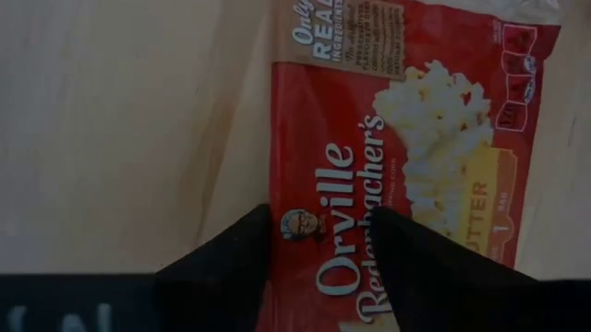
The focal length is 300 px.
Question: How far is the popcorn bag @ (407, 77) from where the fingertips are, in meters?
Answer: The straight-line distance between the gripper tips and the popcorn bag is 0.061 metres.

